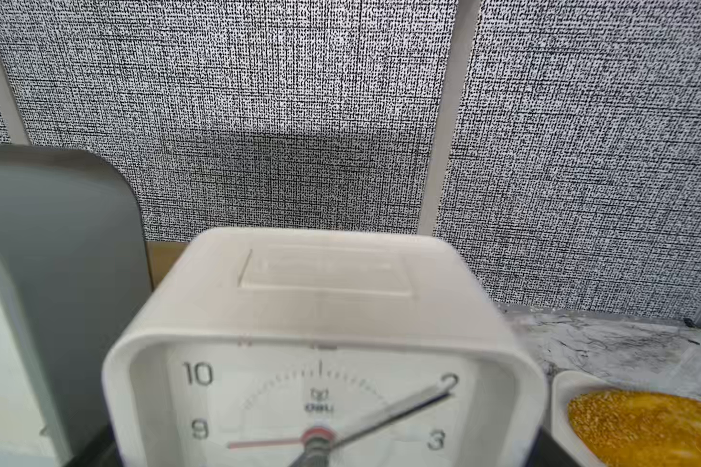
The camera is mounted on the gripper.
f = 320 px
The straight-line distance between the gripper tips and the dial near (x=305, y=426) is 2.8 cm.
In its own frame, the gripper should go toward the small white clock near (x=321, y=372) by 0.0 cm to the right and 3.2 cm up.
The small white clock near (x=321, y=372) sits 6.4 cm from the camera.
